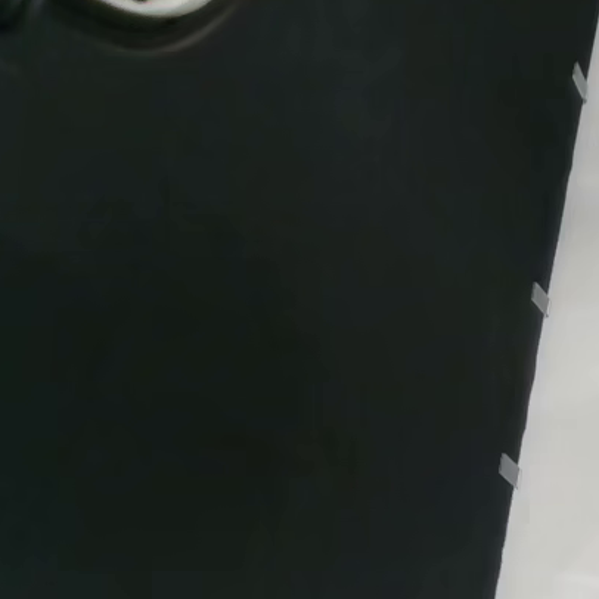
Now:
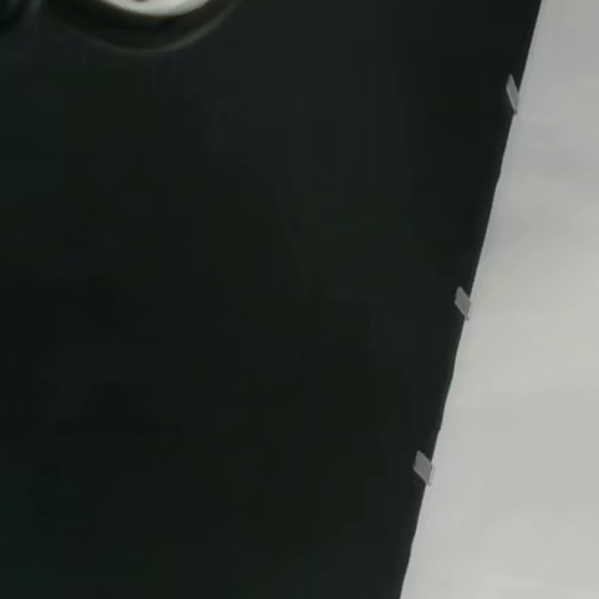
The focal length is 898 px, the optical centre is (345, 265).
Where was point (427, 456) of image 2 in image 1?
[512, 459]
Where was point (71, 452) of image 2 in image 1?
[145, 462]
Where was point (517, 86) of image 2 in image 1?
[584, 74]
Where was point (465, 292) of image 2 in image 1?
[542, 289]
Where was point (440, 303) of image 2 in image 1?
[515, 299]
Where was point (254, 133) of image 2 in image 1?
[310, 138]
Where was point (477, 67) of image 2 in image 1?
[540, 57]
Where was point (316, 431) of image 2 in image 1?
[394, 435]
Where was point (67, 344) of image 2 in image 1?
[134, 355]
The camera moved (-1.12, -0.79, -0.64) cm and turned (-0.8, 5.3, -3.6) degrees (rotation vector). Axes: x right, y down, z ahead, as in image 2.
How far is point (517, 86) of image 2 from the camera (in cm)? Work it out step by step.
In image 1: (584, 74)
Lens distortion: small
With the camera's turn undone = (584, 74) rotated by (0.8, -5.3, 3.6) degrees = (509, 77)
Disparity in y = 77 - 86 = -9 px, too small to triangulate
Depth ≈ 99.0 cm
